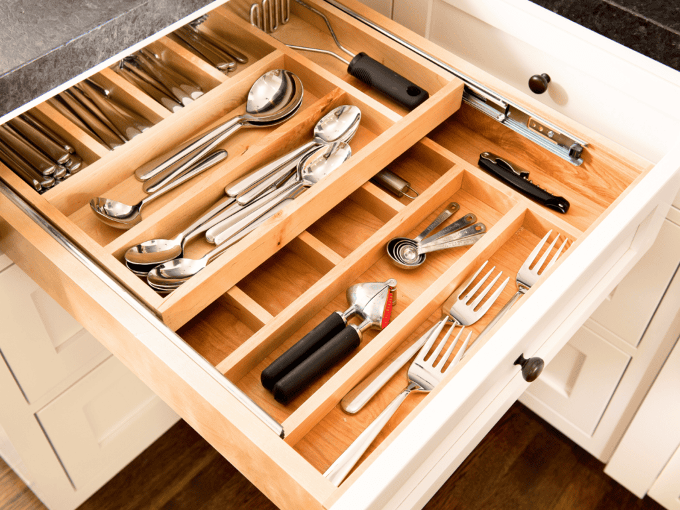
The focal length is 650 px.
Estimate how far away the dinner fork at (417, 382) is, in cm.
76.8
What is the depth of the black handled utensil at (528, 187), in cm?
96.8
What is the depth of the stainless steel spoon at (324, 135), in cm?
95.5
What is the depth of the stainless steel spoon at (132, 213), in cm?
85.4
